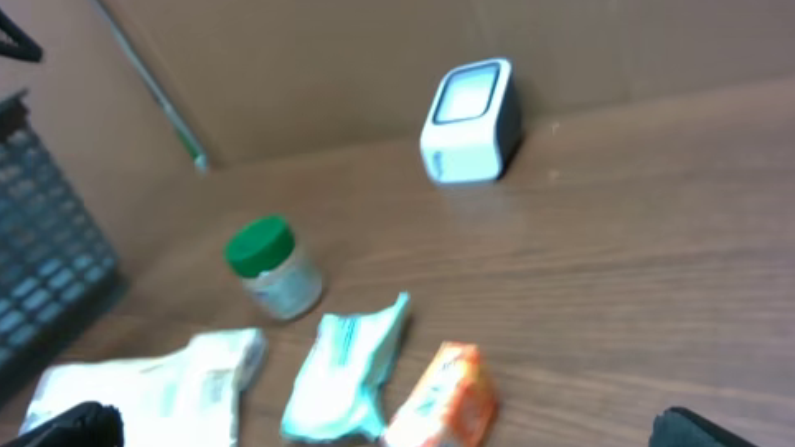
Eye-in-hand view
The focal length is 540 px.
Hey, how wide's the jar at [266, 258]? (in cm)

6.1 centimetres

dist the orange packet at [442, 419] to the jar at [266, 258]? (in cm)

24.2 centimetres

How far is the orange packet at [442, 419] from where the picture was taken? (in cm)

29.4 centimetres

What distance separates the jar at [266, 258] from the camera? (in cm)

47.3 centimetres

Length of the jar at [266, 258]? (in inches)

3.9 inches

